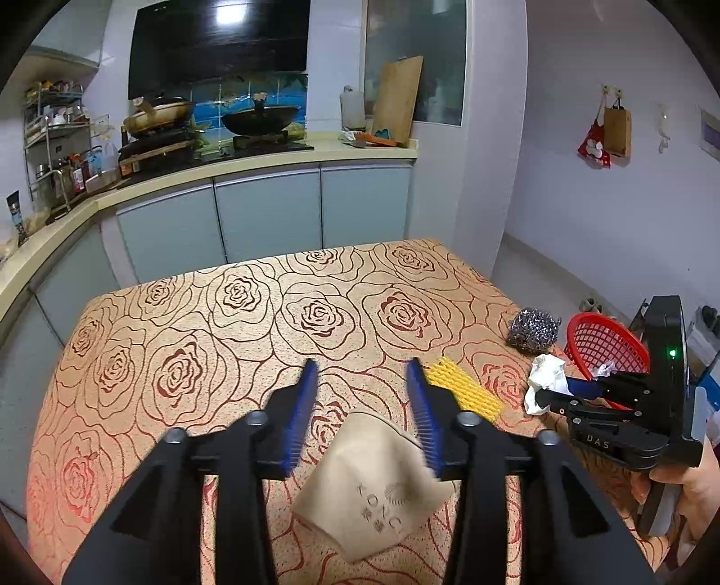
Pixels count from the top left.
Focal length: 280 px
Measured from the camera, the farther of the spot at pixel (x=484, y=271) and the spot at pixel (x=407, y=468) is the spot at pixel (x=484, y=271).
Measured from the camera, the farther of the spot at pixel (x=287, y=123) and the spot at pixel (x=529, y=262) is the spot at pixel (x=529, y=262).
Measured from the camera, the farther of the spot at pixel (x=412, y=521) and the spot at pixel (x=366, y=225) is the spot at pixel (x=366, y=225).
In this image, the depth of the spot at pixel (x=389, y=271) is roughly 40.2 cm.
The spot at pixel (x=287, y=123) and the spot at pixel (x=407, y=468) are 118.7 cm apart.
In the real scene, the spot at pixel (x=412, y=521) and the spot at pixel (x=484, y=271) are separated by 118.9 cm, point to point.
